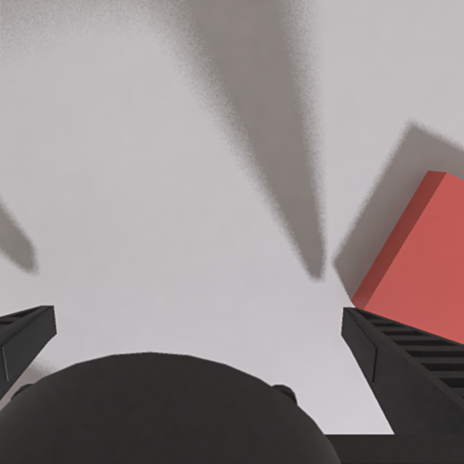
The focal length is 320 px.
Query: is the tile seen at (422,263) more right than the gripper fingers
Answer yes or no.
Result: yes
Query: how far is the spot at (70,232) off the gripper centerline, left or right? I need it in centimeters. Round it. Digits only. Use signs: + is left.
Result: 5
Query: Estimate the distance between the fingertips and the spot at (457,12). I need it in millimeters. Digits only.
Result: 124
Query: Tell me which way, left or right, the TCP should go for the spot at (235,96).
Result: right
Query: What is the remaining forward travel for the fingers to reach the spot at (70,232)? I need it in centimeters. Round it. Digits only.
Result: 1
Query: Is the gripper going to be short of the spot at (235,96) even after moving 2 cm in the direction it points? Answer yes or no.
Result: no
